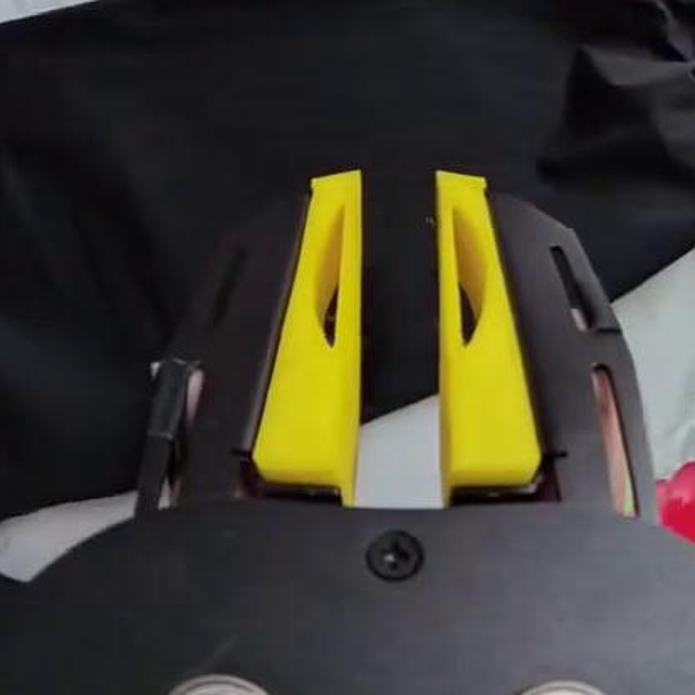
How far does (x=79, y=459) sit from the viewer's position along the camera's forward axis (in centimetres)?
20.7

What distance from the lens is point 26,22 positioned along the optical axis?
160mm

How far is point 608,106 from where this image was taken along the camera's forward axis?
0.183 m

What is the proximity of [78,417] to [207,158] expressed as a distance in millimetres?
131

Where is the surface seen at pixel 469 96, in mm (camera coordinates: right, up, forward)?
(57, 113, 190)

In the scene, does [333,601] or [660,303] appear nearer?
[333,601]

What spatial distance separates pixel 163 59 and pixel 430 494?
0.767 feet

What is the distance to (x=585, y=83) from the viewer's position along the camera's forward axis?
0.609 feet

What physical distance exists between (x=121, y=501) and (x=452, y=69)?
0.848 feet

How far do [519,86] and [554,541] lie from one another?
208 millimetres

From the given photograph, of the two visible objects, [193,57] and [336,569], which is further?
[193,57]

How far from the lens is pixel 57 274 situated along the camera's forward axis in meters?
0.192

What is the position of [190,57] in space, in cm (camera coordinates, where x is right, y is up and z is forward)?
(-7.4, 12.4, 17.6)

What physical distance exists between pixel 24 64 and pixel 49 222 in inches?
3.09

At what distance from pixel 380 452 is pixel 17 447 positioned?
6.78 inches

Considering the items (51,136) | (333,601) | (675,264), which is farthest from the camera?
(675,264)

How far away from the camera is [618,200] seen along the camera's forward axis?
0.653 ft

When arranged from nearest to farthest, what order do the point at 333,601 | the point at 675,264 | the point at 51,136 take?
the point at 333,601
the point at 51,136
the point at 675,264

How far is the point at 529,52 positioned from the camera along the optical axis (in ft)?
0.611

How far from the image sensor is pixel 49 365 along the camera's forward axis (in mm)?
197

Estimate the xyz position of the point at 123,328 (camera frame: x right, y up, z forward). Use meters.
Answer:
(-0.099, 0.004, 0.201)

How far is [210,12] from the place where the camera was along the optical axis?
0.169 m
